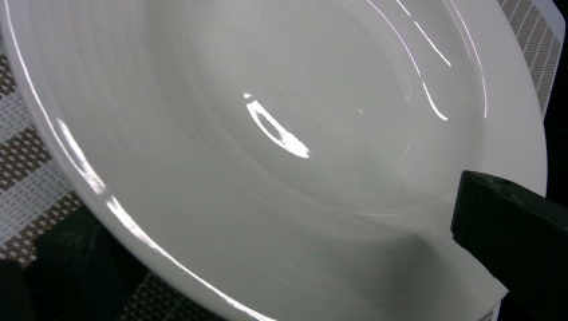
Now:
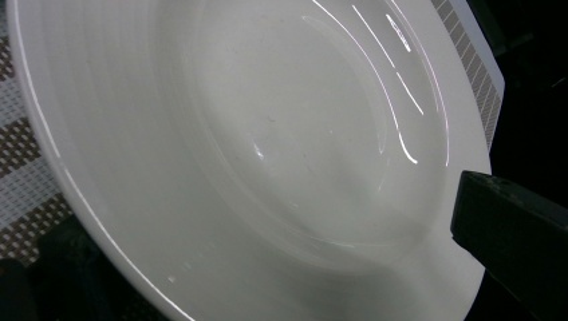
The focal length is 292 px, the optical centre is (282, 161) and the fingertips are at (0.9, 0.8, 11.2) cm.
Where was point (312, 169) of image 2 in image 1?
[329, 139]
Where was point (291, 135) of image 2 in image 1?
[303, 106]
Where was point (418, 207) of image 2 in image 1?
[451, 167]
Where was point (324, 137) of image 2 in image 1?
[339, 104]
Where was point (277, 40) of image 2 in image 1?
[280, 11]
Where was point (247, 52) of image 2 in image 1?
[248, 28]
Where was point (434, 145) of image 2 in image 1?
[467, 97]
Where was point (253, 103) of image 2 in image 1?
[259, 78]
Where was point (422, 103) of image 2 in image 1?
[449, 54]
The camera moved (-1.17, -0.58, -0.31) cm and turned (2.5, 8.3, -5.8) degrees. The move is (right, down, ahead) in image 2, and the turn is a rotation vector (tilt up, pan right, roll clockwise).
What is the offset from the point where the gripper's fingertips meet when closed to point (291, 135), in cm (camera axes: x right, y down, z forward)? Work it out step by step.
Match in image 1: (303, 106)
Lens distortion: small
With the camera's turn undone = (303, 106) rotated by (-2.5, -8.3, 5.8) degrees = (265, 119)
Disparity in x = 265 - 291 = -26 px
Pixels from centre = 265 - 282 = -17 px
Depth = (focal length × move right - pixels from centre × move ahead) / disparity = (292 × (-1.17) - (-17) × (-0.31)) / (-26) = (-341.64 - 5.27) / (-26) = -346.91 / (-26) = 13.3 cm
Right of the camera = (x - centre x) × depth / focal length = (291 - 282) × 13.3 / 292 = 0.4 cm
Down from the camera = (y - centre y) × depth / focal length = (135 - 161) × 13.3 / 292 = -1.2 cm
From the fingertips = (right, down, depth) - fingertips = (0.4, -1.2, 13.3) - (0.9, 0.8, 11.2) = (-0.5, -2.0, 2.1) cm
Between the fingers? no
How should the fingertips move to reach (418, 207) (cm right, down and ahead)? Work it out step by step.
Match in image 1: (451, 167)
Lens distortion: small
With the camera's turn undone = (451, 167) rotated by (-2.5, -8.3, 5.8) degrees = (397, 193)
Disparity in x = 397 - 418 = -21 px
Pixels from centre = 397 - 282 = 115 px
Depth = (focal length × move right - pixels from centre × move ahead) / disparity = (292 × (-1.17) - 115 × (-0.31)) / (-21) = (-341.64 - (-35.65)) / (-21) = -305.99 / (-21) = 14.6 cm
Right of the camera = (x - centre x) × depth / focal length = (418 - 282) × 14.6 / 292 = 6.8 cm
Down from the camera = (y - centre y) × depth / focal length = (207 - 161) × 14.6 / 292 = 2.3 cm
From the fingertips = (right, down, depth) - fingertips = (6.8, 2.3, 14.6) - (0.9, 0.8, 11.2) = (5.9, 1.5, 3.4) cm
Between the fingers? no
